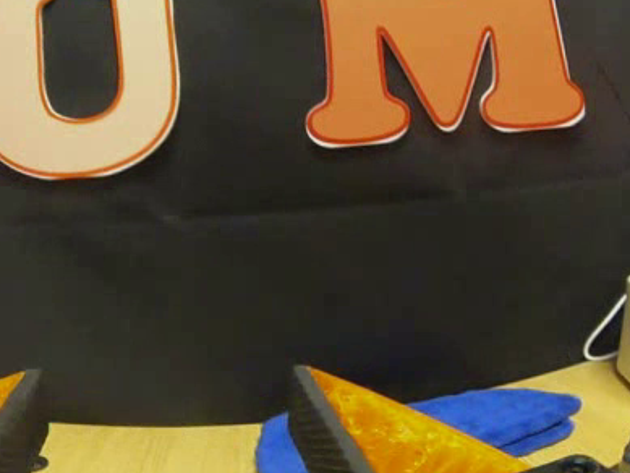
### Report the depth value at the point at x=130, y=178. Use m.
0.560 m

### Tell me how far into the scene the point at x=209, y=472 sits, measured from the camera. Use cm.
54.3 cm

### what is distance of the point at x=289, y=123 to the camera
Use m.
0.560 m

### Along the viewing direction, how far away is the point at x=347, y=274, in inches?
23.9 in

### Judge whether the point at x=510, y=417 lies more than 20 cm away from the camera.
yep

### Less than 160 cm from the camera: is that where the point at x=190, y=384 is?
yep

